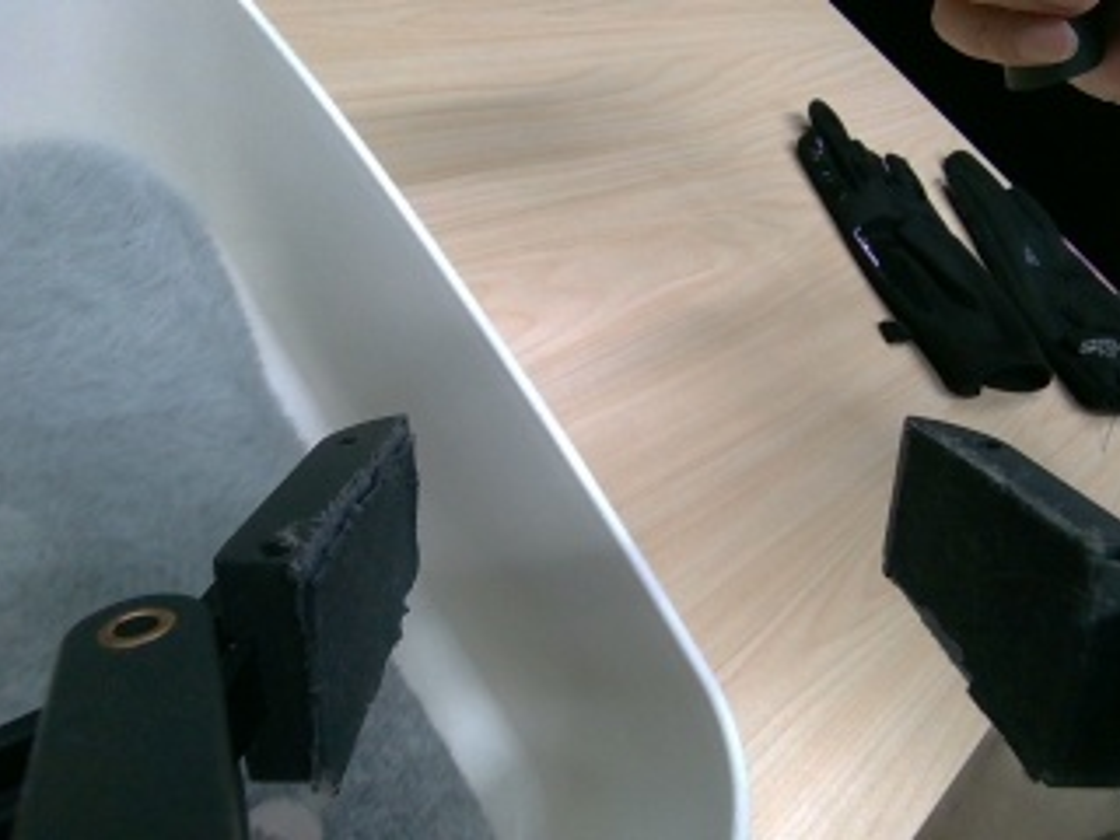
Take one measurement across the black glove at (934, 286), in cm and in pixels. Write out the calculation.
Physical size ≈ 20.5 cm
Edge pixels: (810, 118), (1012, 391)
Apparent size = √((1012 - 810)² + (391 - 118)²) = 340 px
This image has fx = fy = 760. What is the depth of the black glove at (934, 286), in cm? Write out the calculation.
Depth = focal length · physical size / apparent size = 760 · 20.5 / 340 = 45.8 cm
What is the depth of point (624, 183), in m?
0.386
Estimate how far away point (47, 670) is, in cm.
13.6
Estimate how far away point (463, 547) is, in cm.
20.6
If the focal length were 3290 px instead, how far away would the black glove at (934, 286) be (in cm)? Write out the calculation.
Depth = focal length · physical size / apparent size = 3290 · 20.5 / 340 = 198.4 cm
